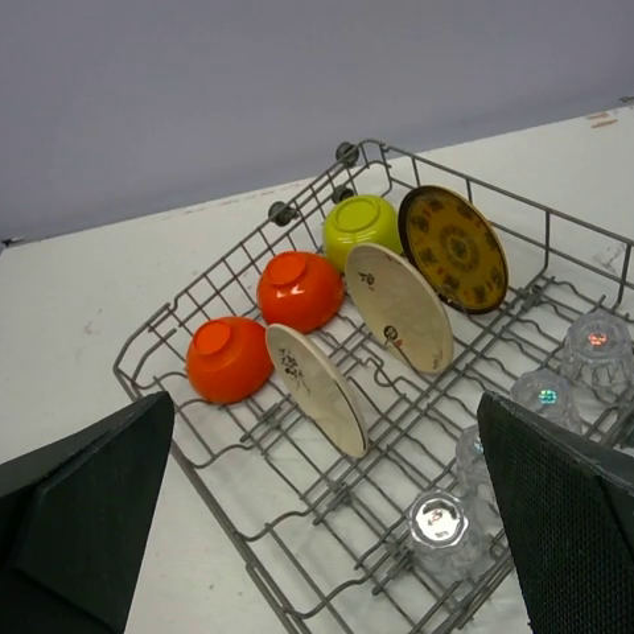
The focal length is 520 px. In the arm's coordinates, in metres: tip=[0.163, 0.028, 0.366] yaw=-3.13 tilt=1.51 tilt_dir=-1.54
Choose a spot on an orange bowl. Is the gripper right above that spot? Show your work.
Orange bowl: at (229, 363)
Spot straight below the gripper: (466, 591)
Error right in the image ≈ -0.218 m
Error up in the image ≈ 0.235 m
Image right, in the arm's axes = (cos(yaw), sin(yaw)) = (cos(-3.13), sin(-3.13)) = (-1.000, -0.012)
Image up, in the arm's axes = (-sin(yaw), cos(yaw)) = (0.012, -1.000)
Move = error right × image right + error up × image up = -0.218 × (-1.000, -0.012) + 0.235 × (0.012, -1.000) = (0.221, -0.232) m
Target = tip + move = (0.163, 0.028) + (0.221, -0.232) = (0.384, -0.204) m
Length of the move = √(0.221² + (-0.232)²) = 0.320 m
Lined up (within 0.02 m)? 0.320 ≥ 0.02, so no
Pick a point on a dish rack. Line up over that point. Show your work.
Dish rack: at (311, 515)
Spot straight below the gripper: (466, 591)
Error right in the image ≈ -0.136 m
Error up in the image ≈ 0.075 m
Image right, in the arm's axes = (cos(yaw), sin(yaw)) = (cos(-3.13), sin(-3.13)) = (-1.000, -0.012)
Image up, in the arm's axes = (-sin(yaw), cos(yaw)) = (0.012, -1.000)
Move = error right × image right + error up × image up = -0.136 × (-1.000, -0.012) + 0.075 × (0.012, -1.000) = (0.137, -0.073) m
Target = tip + move = (0.163, 0.028) + (0.137, -0.073) = (0.300, -0.045) m
Length of the move = √(0.137² + (-0.073)²) = 0.155 m
Already lined up (within 0.02 m)? 0.155 ≥ 0.02, so no
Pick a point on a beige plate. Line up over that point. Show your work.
Beige plate: at (396, 303)
Spot straight below the gripper: (466, 591)
Error right in the image ≈ -0.023 m
Error up in the image ≈ 0.259 m
Image right, in the arm's axes = (cos(yaw), sin(yaw)) = (cos(-3.13), sin(-3.13)) = (-1.000, -0.012)
Image up, in the arm's axes = (-sin(yaw), cos(yaw)) = (0.012, -1.000)
Move = error right × image right + error up × image up = -0.023 × (-1.000, -0.012) + 0.259 × (0.012, -1.000) = (0.026, -0.259) m
Target = tip + move = (0.163, 0.028) + (0.026, -0.259) = (0.189, -0.231) m
Length of the move = √(0.026² + (-0.259)²) = 0.260 m
Already lined up (within 0.02 m)? 0.260 ≥ 0.02, so no
